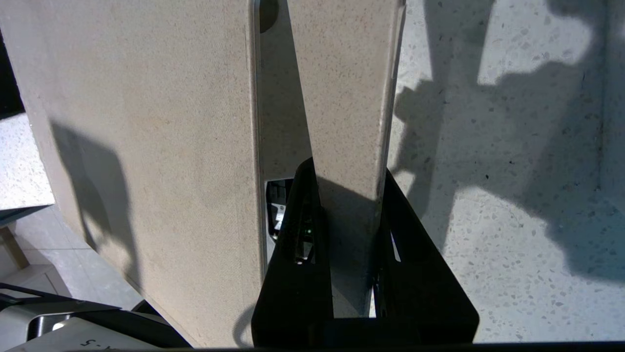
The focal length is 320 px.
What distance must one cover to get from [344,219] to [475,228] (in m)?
0.143

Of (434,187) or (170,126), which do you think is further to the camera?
(434,187)

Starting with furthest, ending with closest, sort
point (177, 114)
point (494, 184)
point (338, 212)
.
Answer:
point (494, 184) → point (177, 114) → point (338, 212)

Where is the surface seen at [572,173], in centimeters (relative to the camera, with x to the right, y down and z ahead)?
(14.7, -0.3, 17.5)

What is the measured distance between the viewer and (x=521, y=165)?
0.184m

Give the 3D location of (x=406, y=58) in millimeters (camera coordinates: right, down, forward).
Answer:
(56, -72, 189)

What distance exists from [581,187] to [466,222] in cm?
6.4

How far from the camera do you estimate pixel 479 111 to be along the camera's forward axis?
18.4cm

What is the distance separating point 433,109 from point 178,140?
14.7 centimetres

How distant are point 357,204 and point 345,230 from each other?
0.010m

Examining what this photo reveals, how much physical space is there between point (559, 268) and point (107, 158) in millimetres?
309

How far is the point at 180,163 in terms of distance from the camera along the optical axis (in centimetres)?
16.1

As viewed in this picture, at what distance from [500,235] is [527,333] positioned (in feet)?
0.241

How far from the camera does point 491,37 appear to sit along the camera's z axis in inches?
6.71

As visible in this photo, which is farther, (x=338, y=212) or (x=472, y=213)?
(x=472, y=213)

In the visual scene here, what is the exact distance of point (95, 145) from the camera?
0.743ft

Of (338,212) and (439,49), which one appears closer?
(338,212)

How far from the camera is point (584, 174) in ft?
0.570

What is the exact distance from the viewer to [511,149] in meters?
0.184

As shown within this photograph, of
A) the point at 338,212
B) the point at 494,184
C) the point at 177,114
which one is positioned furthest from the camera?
the point at 494,184

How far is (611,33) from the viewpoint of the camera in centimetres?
15.0

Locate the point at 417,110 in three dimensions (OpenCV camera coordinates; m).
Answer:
(0.065, -0.042, 0.196)

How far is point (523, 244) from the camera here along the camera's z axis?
198 millimetres
